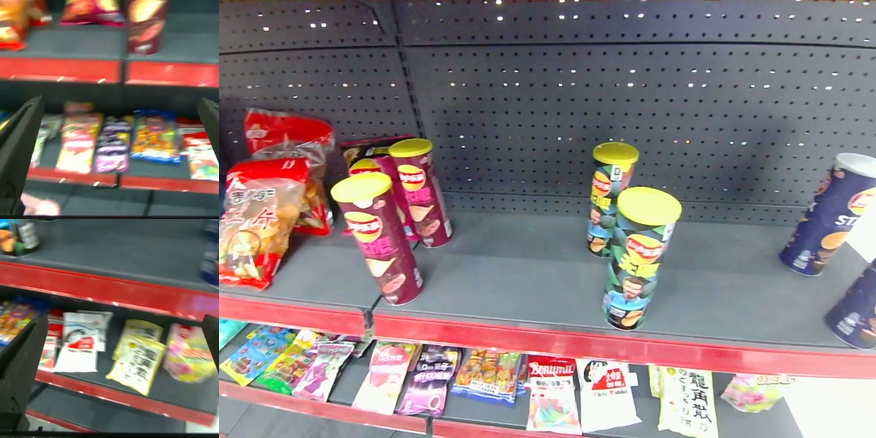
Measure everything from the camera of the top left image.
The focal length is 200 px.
How far does the camera sit from point (218, 76)?
(1) 359 millimeters (2) 790 millimeters
1
how about the maroon can @ (146, 27), is it farther than 200 millimeters from the camera
(1) Yes (2) No
1
Estimate the distance between the camera and point (50, 91).
(1) 814 millimeters (2) 1514 millimeters
1
